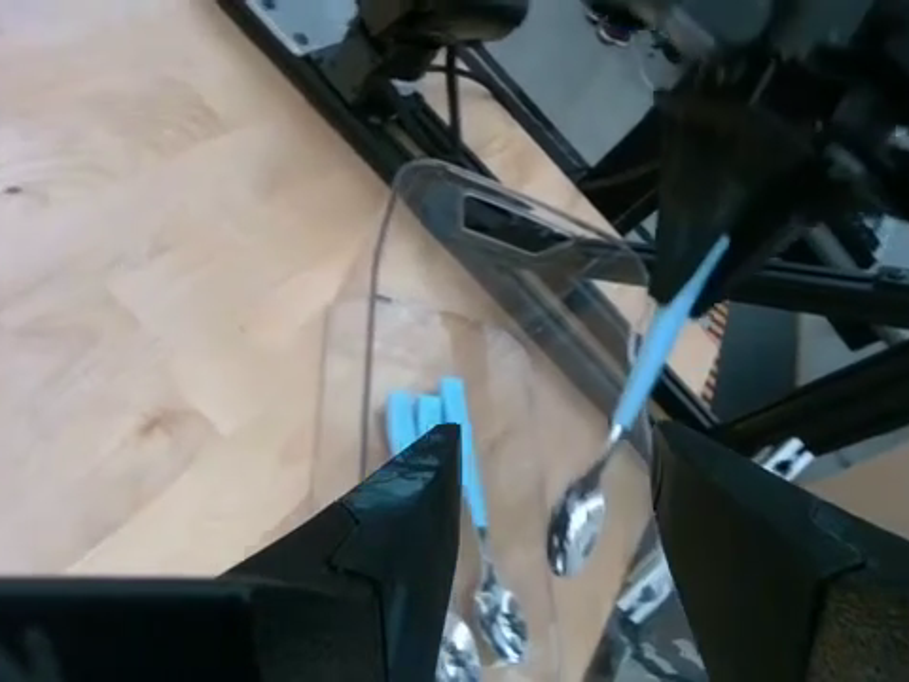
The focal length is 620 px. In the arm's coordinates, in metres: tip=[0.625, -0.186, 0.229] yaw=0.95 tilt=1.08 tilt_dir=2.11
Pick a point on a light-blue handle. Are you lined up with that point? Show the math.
Light-blue handle: pixel (633, 410)
Spot straight below the gripper: (202, 628)
Gap right in the picture ≈ 0.117 m
Gap up in the picture ≈ 0.077 m
Picture right, in the arm's axes = (cos(yaw), sin(yaw)) = (cos(0.95), sin(0.95)) = (0.582, 0.813)
Picture up, in the arm's axes = (-sin(yaw), cos(yaw)) = (-0.813, 0.582)
Move = gap right × picture right + gap up × picture up = 0.117 × (0.582, 0.813) + 0.077 × (-0.813, 0.582) = (0.005, 0.140) m
New position = tip + move = (0.625, -0.186) + (0.005, 0.140) = (0.630, -0.046) m
Distance to move = √(0.005² + 0.140²) = 0.140 m
Lined up (within 0.02 m)? 0.140 ≥ 0.02, so no
